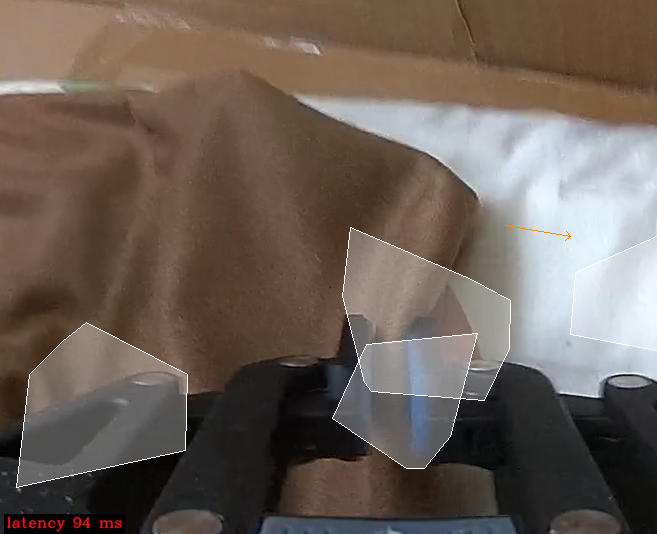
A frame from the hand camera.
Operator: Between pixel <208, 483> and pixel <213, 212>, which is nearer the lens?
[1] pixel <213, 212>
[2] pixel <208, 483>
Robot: 2
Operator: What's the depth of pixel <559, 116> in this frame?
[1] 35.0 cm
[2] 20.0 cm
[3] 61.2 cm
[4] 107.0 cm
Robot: 2
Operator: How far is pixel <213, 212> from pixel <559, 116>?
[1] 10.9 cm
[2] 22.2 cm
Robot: 1
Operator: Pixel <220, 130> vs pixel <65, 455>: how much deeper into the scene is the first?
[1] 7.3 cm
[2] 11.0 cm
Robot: 2
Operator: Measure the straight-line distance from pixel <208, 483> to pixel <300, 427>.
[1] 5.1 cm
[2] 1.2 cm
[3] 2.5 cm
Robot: 3
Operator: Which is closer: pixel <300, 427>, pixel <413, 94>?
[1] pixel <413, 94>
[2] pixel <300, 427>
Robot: 2
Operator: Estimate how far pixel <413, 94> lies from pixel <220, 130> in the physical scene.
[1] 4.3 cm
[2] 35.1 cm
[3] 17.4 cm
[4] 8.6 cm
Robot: 4
